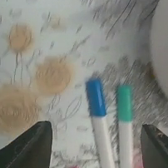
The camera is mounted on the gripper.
Seen from the camera, the teal cap seen at (125, 104) lies at a depth of 0.273 m.
Of the point at (27, 148) and the point at (158, 11), the more distant from the viewpoint is the point at (158, 11).
The real-world distance between the teal cap seen at (125, 104) and the point at (146, 41) is approximately 0.058 m.
The distance from the camera to the blue cap seen at (97, 98) is 0.266 m.
Of the point at (28, 4) and the point at (94, 147), nearest the camera position is the point at (28, 4).
The vector from the point at (27, 148) to the blue cap seen at (97, 98) has a length of 0.160 m.
Judging by eye, the point at (90, 106) is 0.271 m from the camera.
From where the picture was taken, the point at (136, 8) is about 0.271 m away.
